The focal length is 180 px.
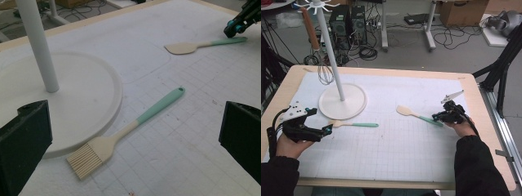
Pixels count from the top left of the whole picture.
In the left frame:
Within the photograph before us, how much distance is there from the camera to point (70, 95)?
250mm

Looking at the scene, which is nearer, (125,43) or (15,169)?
(15,169)

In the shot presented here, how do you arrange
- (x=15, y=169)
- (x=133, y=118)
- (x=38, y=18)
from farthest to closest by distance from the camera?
(x=133, y=118), (x=38, y=18), (x=15, y=169)

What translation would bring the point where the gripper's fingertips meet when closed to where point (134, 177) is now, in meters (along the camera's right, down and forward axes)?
(0.003, 0.079, 0.077)

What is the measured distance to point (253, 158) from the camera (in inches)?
3.07

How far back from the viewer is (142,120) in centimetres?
23.9

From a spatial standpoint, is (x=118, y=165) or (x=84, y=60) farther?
(x=84, y=60)

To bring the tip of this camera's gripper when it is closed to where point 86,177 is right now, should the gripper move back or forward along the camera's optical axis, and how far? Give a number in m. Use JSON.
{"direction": "forward", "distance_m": 0.071}

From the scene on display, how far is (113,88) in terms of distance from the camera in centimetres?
26.8

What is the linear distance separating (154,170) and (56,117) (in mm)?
136

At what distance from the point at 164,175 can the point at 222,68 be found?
0.25 meters

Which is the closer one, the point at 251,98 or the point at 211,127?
the point at 211,127

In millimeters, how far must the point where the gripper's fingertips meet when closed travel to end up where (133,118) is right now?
134

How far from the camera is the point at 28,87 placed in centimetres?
25.2

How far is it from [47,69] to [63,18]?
5.796 ft

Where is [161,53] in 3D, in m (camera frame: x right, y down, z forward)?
(0.062, -0.091, 0.368)

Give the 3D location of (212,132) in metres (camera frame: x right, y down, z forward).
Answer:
(0.108, 0.046, 0.241)

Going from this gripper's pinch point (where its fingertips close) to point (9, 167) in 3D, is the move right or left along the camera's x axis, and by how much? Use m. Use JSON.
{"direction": "left", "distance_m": 0.043}

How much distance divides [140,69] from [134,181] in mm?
195

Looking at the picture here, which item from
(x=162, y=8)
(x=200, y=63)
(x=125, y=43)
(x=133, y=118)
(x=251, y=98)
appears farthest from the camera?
(x=162, y=8)

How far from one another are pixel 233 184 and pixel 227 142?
13.8 centimetres

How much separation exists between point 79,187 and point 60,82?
6.14 inches

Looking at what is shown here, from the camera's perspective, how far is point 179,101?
0.28 metres

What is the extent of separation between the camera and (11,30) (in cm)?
159.0

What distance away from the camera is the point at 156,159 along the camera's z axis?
20.7 centimetres

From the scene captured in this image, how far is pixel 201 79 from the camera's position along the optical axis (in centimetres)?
31.9

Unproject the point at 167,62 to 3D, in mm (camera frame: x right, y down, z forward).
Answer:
(71, -68, 346)
